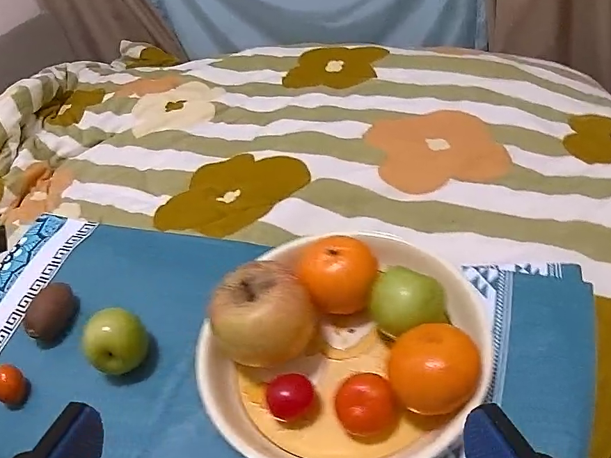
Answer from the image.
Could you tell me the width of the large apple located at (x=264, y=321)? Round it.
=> 7 cm.
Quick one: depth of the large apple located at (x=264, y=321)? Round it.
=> 26 cm.
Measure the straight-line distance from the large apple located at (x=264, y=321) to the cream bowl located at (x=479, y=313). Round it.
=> 15 cm.
